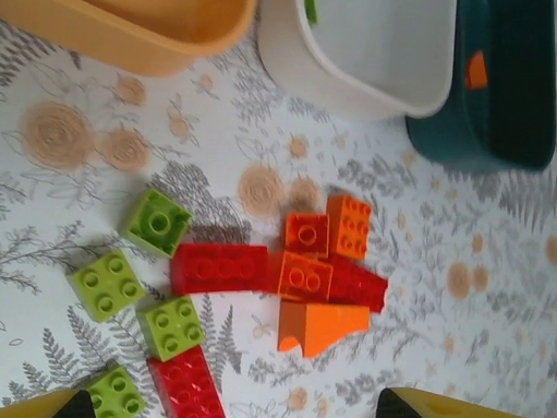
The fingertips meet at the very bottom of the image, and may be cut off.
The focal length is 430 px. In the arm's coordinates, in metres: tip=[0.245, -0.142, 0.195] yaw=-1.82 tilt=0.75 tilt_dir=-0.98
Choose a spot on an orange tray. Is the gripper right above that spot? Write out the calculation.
Orange tray: at (149, 33)
Going straight down, the gripper lands at: (70, 336)
Gap right in the image ≈ 0.022 m
Gap up in the image ≈ 0.153 m
Image right, in the arm's axes = (cos(yaw), sin(yaw)) = (cos(-1.82), sin(-1.82)) = (-0.247, -0.969)
Image up, in the arm's axes = (-sin(yaw), cos(yaw)) = (0.969, -0.247)
Move = gap right · image right + gap up · image up = 0.022 · (-0.247, -0.969) + 0.153 · (0.969, -0.247) = (0.143, -0.059) m
Goal = tip + move = (0.245, -0.142) + (0.143, -0.059) = (0.388, -0.201) m
Distance to move = √(0.143² + (-0.059)²) = 0.155 m
Lined up (within 0.02 m)? 0.155 ≥ 0.02, so no
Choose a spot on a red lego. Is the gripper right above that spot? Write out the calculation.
Red lego: at (183, 380)
Going straight down, the gripper lands at: (70, 336)
Gap right in the image ≈ 0.063 m
Gap up in the image ≈ -0.030 m
Image right, in the arm's axes = (cos(yaw), sin(yaw)) = (cos(-1.82), sin(-1.82)) = (-0.247, -0.969)
Image up, in the arm's axes = (-sin(yaw), cos(yaw)) = (0.969, -0.247)
Move = gap right · image right + gap up · image up = 0.063 · (-0.247, -0.969) + (-0.030) · (0.969, -0.247) = (-0.045, -0.054) m
Goal = tip + move = (0.245, -0.142) + (-0.045, -0.054) = (0.200, -0.196) m
Distance to move = √((-0.045)² + (-0.054)²) = 0.070 m
Lined up (within 0.02 m)? 0.070 ≥ 0.02, so no
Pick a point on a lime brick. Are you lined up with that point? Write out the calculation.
Lime brick: at (106, 285)
Going straight down, the gripper lands at: (70, 336)
Gap right in the image ≈ 0.015 m
Gap up in the image ≈ 0.029 m
Image right, in the arm's axes = (cos(yaw), sin(yaw)) = (cos(-1.82), sin(-1.82)) = (-0.247, -0.969)
Image up, in the arm's axes = (-sin(yaw), cos(yaw)) = (0.969, -0.247)
Move = gap right · image right + gap up · image up = 0.015 · (-0.247, -0.969) + 0.029 · (0.969, -0.247) = (0.024, -0.022) m
Goal = tip + move = (0.245, -0.142) + (0.024, -0.022) = (0.269, -0.164) m
Distance to move = √(0.024² + (-0.022)²) = 0.033 m
Lined up (within 0.02 m)? 0.033 ≥ 0.02, so no
